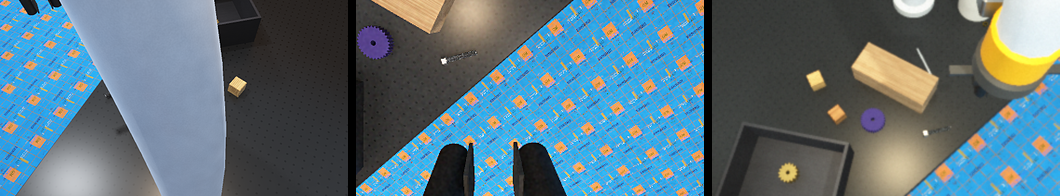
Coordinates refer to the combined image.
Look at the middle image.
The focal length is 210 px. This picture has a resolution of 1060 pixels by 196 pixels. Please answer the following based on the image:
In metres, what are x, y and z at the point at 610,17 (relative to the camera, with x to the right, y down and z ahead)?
(0.310, -0.331, 0.937)

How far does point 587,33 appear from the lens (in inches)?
37.23

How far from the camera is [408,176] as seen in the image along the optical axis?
3.455 ft

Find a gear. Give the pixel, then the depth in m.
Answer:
(375, 42), 0.273 m

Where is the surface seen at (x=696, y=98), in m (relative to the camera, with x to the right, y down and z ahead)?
(0.728, -0.003, 1.132)

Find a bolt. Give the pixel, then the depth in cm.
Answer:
[457,57], 29.5 cm

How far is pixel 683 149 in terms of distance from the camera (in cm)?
122.3

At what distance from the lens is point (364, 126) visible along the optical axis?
0.32m

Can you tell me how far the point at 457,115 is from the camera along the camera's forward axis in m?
0.98

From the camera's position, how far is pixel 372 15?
0.861 feet

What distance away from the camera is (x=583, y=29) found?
93.5 cm

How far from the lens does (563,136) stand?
1.10 m
